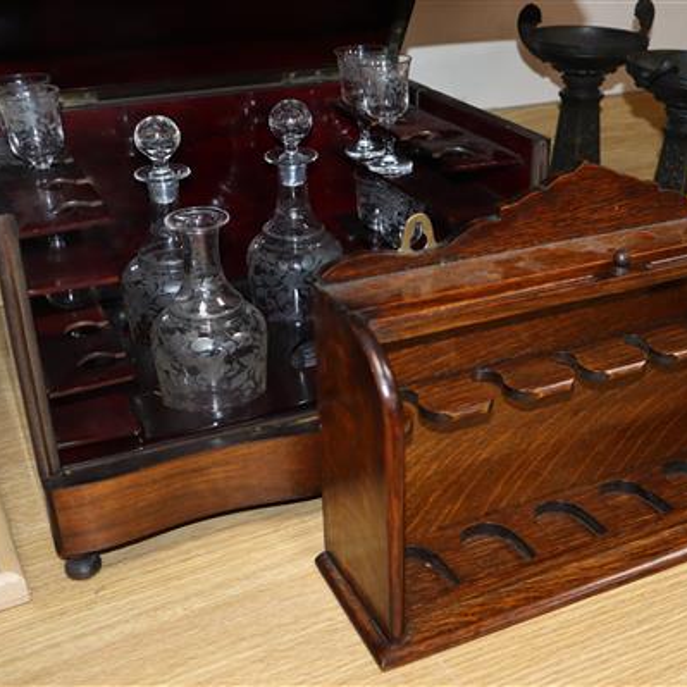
Estimate the distance from the camera to the decanter stopper at (159, 157). (in inches) 38.0 inches
How long does the decanter stopper at (159, 157) measure from end to end (inches)? 2.2 inches
How wide is the decanter stopper at (159, 157) where the fingers would close on it (inches)? 1.4 inches
